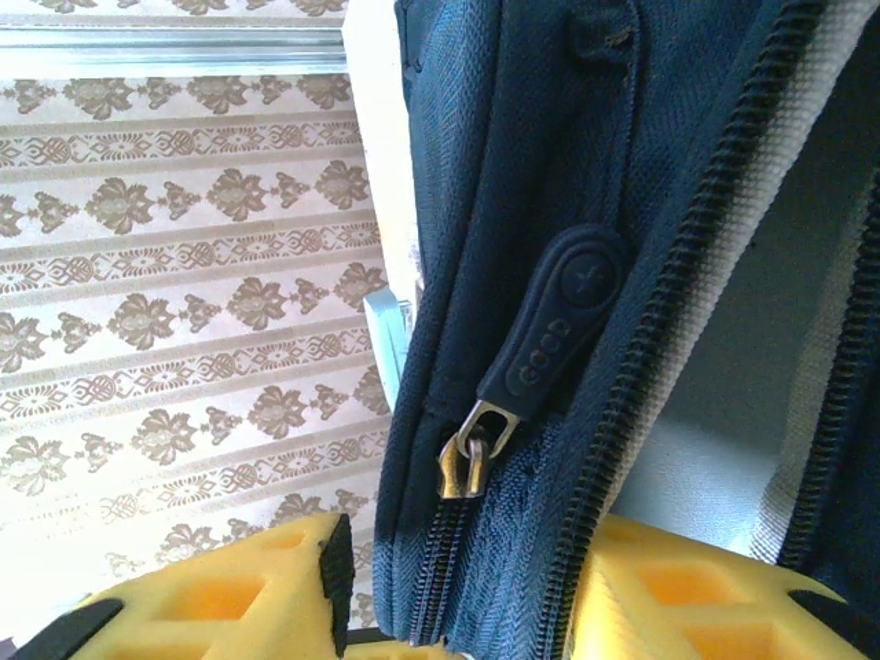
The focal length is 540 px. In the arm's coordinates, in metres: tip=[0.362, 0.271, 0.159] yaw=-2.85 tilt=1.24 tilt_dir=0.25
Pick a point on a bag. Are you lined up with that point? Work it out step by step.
Bag: pixel (607, 145)
Going straight down, the gripper lands at: (450, 534)
Gap right in the image ≈ 0.000 m
Gap up in the image ≈ 0.063 m
Image right, in the arm's axes = (cos(yaw), sin(yaw)) = (cos(-2.85), sin(-2.85)) = (-0.958, -0.287)
Image up, in the arm's axes = (-sin(yaw), cos(yaw)) = (0.287, -0.958)
Move = gap right × image right + gap up × image up = 0.000 × (-0.958, -0.287) + 0.063 × (0.287, -0.958) = (0.018, -0.060) m
Goal = tip + move = (0.362, 0.271) + (0.018, -0.060) = (0.380, 0.211) m
Distance to move = √(0.018² + (-0.060)²) = 0.063 m
Lined up (within 0.02 m)? 0.063 ≥ 0.02, so no
